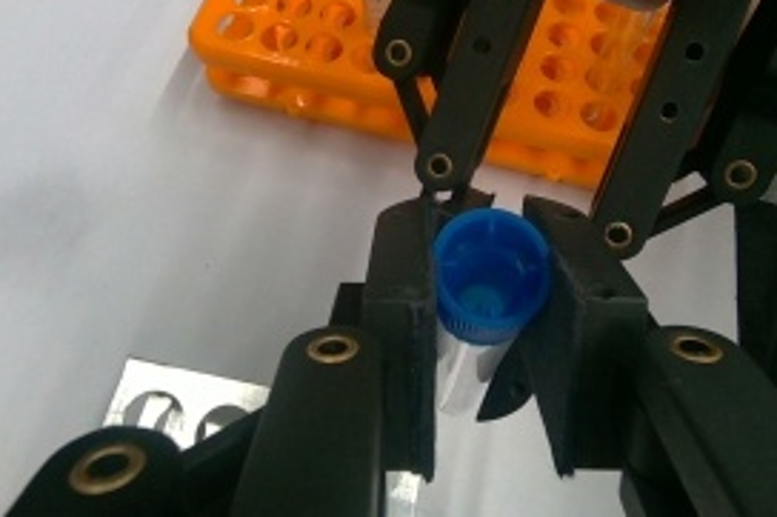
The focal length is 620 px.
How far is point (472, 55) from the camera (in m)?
0.11
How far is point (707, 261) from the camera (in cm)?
31.7
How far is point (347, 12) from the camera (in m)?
0.31
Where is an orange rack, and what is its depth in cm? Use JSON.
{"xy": [278, 32], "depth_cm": 30.4}
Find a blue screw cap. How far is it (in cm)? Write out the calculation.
Position in the image: (489, 247)
Edges: (492, 209), (492, 344)
Size in the image = 344 - 209 = 135 px
Physical size ≈ 1.9 cm
Depth = focal length · physical size / size in the image = 620 · 1.9 / 135 = 8.7 cm
